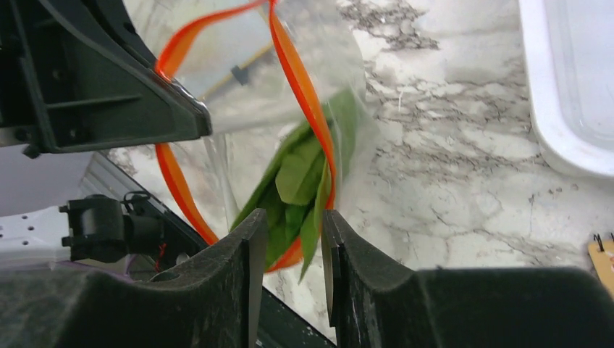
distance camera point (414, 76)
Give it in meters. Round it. 0.39m
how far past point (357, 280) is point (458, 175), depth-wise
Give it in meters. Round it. 0.28m
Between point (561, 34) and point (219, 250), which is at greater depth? point (561, 34)
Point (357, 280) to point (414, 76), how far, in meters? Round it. 0.37m
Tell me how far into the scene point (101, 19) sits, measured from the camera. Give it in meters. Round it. 0.16m
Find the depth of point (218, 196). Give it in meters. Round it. 0.50m
